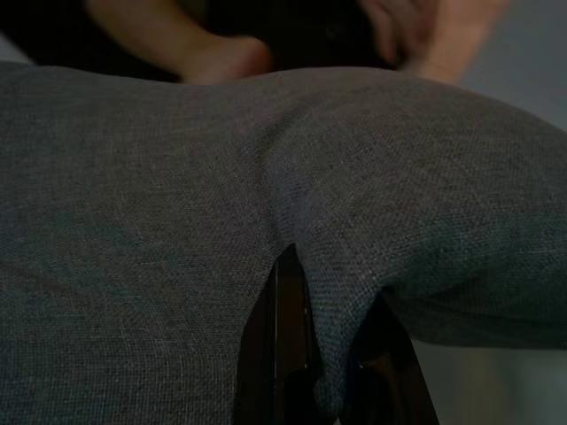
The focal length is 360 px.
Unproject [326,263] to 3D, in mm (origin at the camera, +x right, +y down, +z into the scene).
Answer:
(9, 12, 78)

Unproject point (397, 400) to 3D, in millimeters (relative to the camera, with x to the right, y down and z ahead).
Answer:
(20, 33, 62)

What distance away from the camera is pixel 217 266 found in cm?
10.8

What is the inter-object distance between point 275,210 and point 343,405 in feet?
0.194

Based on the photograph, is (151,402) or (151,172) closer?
(151,402)

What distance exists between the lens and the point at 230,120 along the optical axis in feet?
0.459

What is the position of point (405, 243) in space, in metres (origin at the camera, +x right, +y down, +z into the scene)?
(0.025, 0.007, 0.073)

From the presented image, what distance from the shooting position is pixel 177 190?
0.405 feet

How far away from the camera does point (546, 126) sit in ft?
0.373

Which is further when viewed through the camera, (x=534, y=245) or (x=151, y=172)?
(x=151, y=172)

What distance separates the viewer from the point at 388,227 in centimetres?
7.5

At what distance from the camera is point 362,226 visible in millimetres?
78

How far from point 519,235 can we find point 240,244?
0.075m

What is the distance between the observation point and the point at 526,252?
8.6 centimetres

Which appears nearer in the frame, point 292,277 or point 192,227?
point 292,277

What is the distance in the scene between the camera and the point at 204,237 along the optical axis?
11.3cm

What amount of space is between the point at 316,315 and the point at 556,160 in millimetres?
81

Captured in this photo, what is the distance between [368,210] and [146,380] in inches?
2.69

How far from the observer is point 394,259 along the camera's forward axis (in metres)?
0.072

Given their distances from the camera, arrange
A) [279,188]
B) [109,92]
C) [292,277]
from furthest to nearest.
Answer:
[109,92] > [279,188] > [292,277]

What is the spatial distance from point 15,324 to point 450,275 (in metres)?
0.115

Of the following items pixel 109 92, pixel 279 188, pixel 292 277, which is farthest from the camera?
pixel 109 92

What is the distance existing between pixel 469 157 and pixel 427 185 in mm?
18
